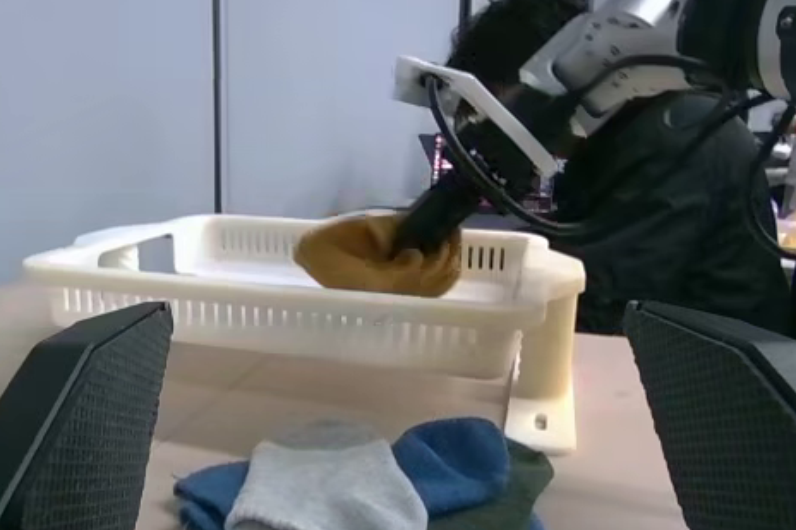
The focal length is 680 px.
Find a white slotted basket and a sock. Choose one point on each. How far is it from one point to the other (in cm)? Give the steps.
White slotted basket: at (302, 311), depth ≈ 41.2 cm
Sock: at (383, 254), depth ≈ 44.9 cm
Difference in the image plane ≈ 6.2 cm
Depth difference = 44.9 - 41.2 = 3.7 cm
Total distance = √(difference in the image plane² + depth difference²) = √(6.2² + 3.7²) = 7.2 cm
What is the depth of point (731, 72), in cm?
32.9
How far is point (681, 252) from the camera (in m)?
0.856
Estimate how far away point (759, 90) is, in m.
0.327
